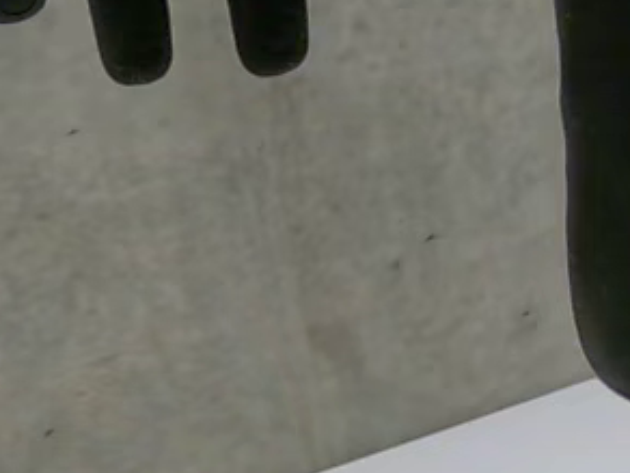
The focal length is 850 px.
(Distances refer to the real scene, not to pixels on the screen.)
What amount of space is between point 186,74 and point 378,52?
0.16 meters

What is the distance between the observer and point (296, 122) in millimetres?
686

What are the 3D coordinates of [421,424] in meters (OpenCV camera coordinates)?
(0.092, 0.164, 0.741)

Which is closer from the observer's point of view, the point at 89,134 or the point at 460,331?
the point at 89,134

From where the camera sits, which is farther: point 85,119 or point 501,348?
point 501,348

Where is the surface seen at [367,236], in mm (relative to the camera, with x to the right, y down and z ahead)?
(43, 0, 713)

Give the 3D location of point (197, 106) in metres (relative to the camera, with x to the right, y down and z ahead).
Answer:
(-0.092, -0.101, 0.658)

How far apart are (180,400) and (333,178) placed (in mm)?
219

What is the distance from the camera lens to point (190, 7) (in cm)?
65.2

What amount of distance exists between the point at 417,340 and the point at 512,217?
5.45 inches

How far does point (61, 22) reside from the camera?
24.41 inches

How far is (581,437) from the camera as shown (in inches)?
26.90

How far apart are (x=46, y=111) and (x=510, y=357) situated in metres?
0.45

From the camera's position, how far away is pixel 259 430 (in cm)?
69.2

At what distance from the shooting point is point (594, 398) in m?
0.75

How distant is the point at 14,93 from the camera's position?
0.61 m

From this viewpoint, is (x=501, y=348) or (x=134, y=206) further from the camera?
(x=501, y=348)

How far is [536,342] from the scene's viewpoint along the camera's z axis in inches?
30.51

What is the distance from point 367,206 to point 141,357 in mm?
223

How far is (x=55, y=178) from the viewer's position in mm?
626

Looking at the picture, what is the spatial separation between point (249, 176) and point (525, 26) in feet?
0.92
